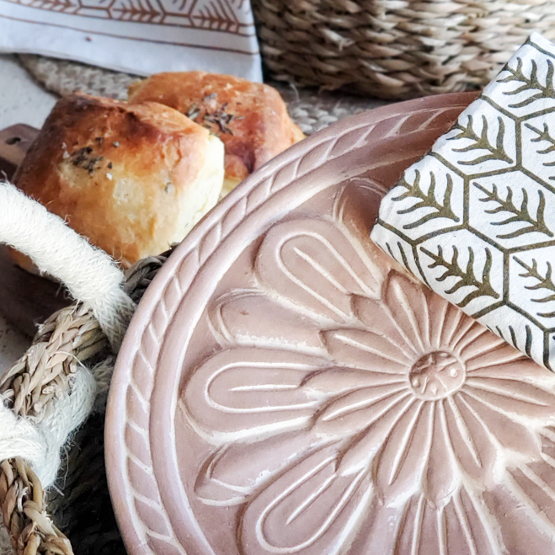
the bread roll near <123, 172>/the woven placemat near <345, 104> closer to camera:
bread roll
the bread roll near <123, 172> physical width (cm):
8.2
